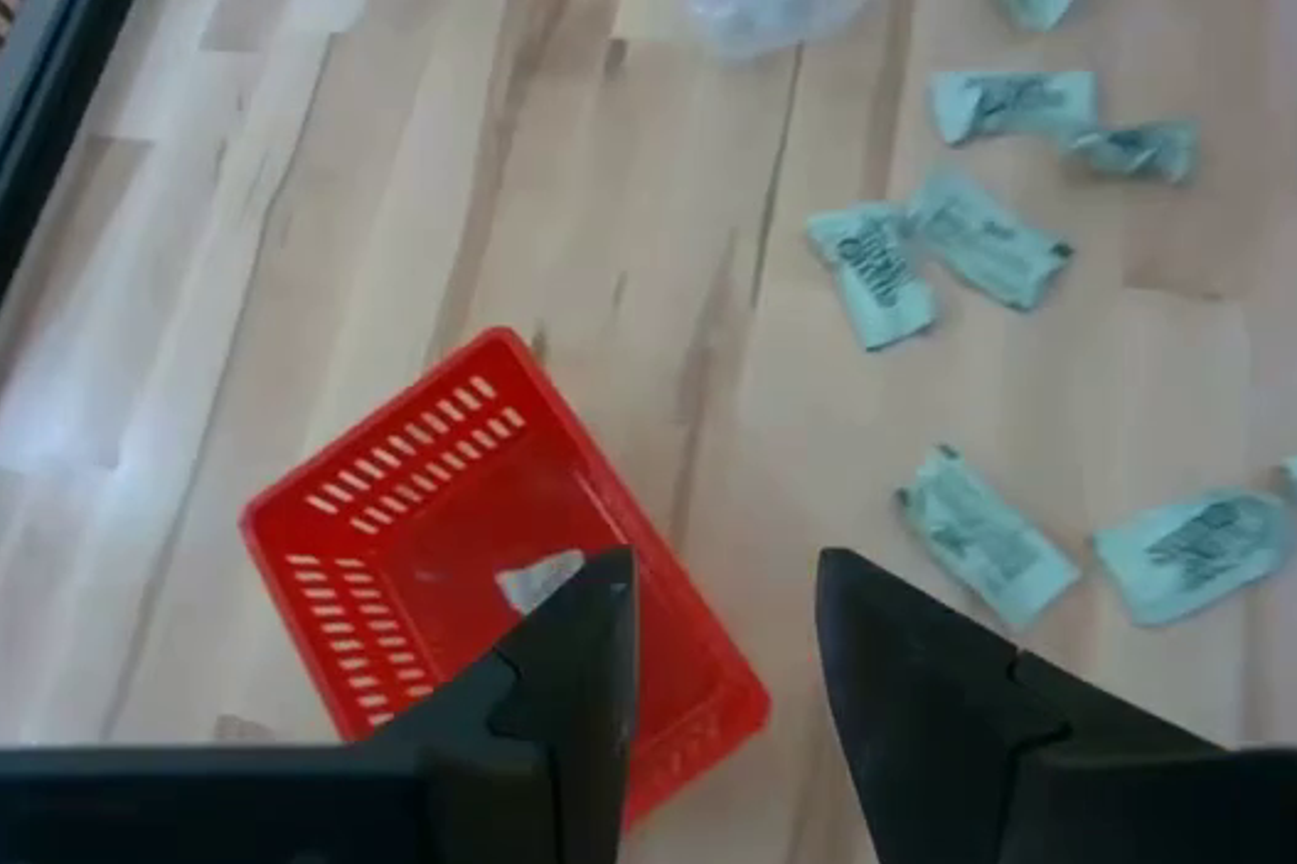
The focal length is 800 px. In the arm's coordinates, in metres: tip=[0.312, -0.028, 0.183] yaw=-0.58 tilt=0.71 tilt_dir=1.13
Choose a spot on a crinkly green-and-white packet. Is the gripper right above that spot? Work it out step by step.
Crinkly green-and-white packet: pixel (985, 545)
Where the gripper would land: (748, 662)
Error right in the picture ≈ 0.081 m
Error up in the picture ≈ 0.041 m
Picture right, in the arm's axes = (cos(yaw), sin(yaw)) = (cos(-0.58), sin(-0.58)) = (0.836, -0.548)
Picture up, in the arm's axes = (-sin(yaw), cos(yaw)) = (0.548, 0.836)
Move = error right · picture right + error up · picture up = 0.081 · (0.836, -0.548) + 0.041 · (0.548, 0.836) = (0.090, -0.010) m
New position = tip + move = (0.312, -0.028) + (0.090, -0.010) = (0.402, -0.038) m
Distance to move = √(0.090² + (-0.010)²) = 0.091 m
Lined up (within 0.02 m)? 0.091 ≥ 0.02, so no
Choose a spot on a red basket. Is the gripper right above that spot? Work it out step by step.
Red basket: pixel (466, 486)
Where the gripper would land: (748, 662)
Error right in the picture ≈ -0.107 m
Error up in the picture ≈ 0.072 m
Picture right, in the arm's axes = (cos(yaw), sin(yaw)) = (cos(-0.58), sin(-0.58)) = (0.836, -0.548)
Picture up, in the arm's axes = (-sin(yaw), cos(yaw)) = (0.548, 0.836)
Move = error right · picture right + error up · picture up = -0.107 · (0.836, -0.548) + 0.072 · (0.548, 0.836) = (-0.050, 0.119) m
New position = tip + move = (0.312, -0.028) + (-0.050, 0.119) = (0.262, 0.091) m
Distance to move = √((-0.050)² + 0.119²) = 0.129 m
Lined up (within 0.02 m)? 0.129 ≥ 0.02, so no
